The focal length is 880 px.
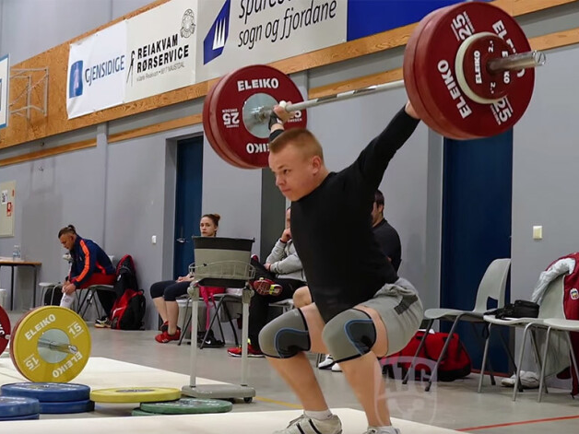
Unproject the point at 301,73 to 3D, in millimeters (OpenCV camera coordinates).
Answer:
(111, -1281, 7797)

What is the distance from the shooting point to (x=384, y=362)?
5.89 metres

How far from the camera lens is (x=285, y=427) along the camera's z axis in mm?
3447

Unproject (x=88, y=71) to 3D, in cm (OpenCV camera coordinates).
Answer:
(-253, -184, 1103)

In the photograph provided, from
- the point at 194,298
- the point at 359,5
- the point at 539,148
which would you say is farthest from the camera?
the point at 359,5

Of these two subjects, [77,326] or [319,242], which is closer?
[319,242]

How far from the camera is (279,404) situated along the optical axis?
4535 millimetres

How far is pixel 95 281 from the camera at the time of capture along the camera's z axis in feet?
31.5

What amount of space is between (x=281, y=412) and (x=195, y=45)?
5804 millimetres

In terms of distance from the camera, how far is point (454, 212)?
6557mm

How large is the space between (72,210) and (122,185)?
4.81 feet

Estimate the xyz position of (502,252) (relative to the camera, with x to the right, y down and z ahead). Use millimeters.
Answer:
(1507, 249, 6214)

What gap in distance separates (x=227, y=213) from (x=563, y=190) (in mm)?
3928

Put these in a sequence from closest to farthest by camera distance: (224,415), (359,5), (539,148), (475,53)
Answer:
(475,53), (224,415), (539,148), (359,5)

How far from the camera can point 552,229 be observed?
5566mm

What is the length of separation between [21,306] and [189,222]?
15.1 ft

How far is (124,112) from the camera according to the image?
1035 cm

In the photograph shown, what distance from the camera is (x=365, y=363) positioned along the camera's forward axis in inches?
112

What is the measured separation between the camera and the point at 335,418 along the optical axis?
3.11 meters

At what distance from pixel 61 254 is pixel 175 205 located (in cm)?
266

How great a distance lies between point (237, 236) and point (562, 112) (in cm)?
376

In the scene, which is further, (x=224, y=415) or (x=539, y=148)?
(x=539, y=148)

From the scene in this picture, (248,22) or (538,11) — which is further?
(248,22)
